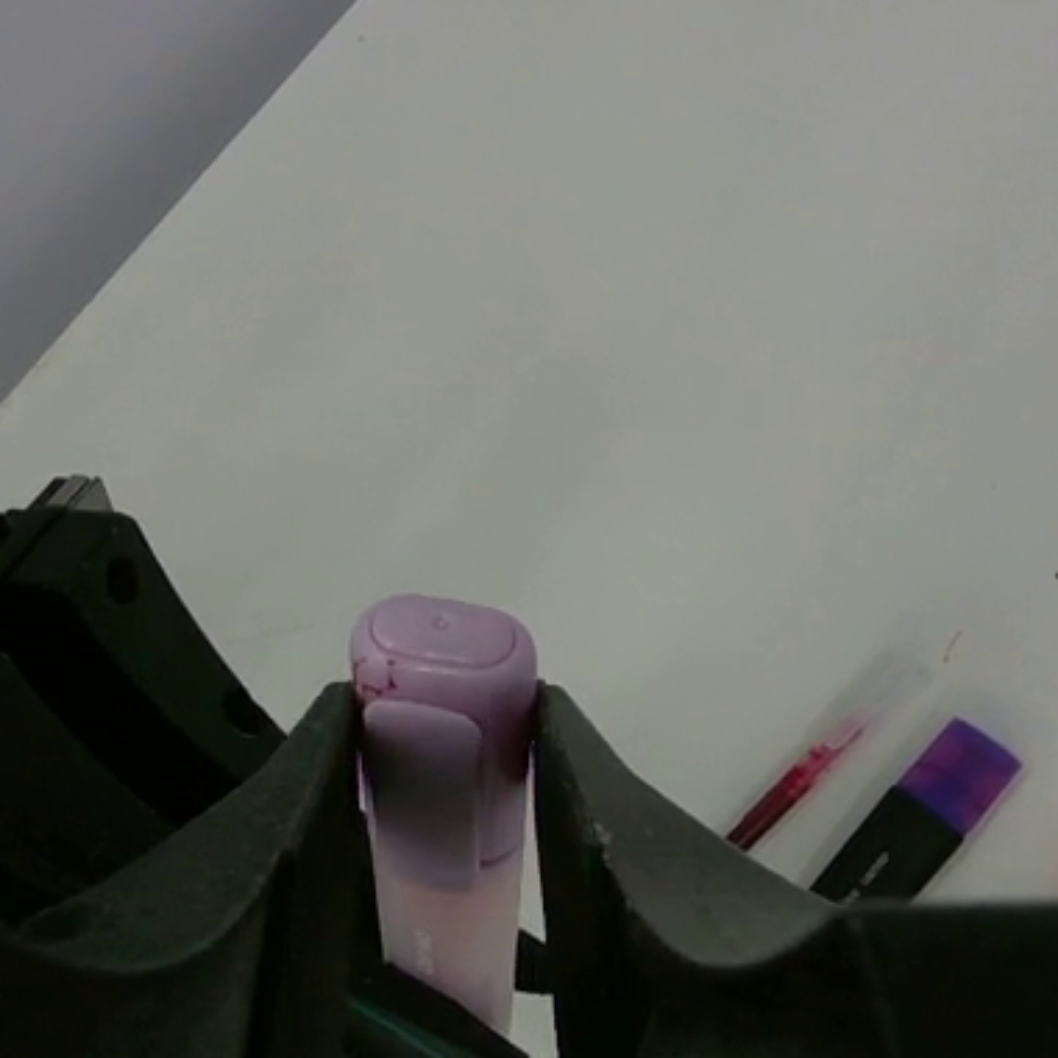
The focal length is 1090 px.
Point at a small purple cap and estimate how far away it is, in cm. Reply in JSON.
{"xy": [961, 772], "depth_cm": 35.6}
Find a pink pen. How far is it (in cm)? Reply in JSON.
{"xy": [444, 666], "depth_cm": 12.9}
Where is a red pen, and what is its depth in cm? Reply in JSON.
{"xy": [889, 686], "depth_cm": 39.0}
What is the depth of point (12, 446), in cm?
62.1
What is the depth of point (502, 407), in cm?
50.9
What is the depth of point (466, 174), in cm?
59.4
